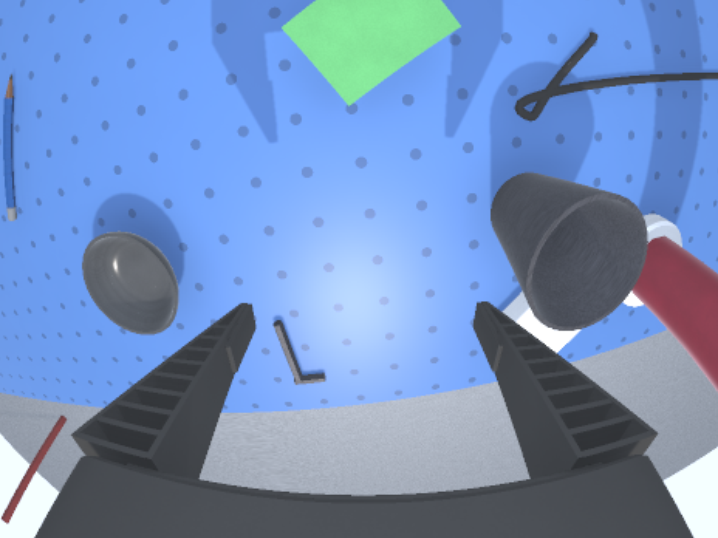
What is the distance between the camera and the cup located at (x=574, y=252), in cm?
22.4 cm or so.
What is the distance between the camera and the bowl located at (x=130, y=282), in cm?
It's 27.0 cm away.
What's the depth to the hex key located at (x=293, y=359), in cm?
Maybe 30.5 cm.
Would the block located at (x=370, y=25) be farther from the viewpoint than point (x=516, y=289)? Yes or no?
No
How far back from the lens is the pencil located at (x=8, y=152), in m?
Depth: 0.201 m.
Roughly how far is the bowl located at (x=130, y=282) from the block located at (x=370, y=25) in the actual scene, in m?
0.275 m
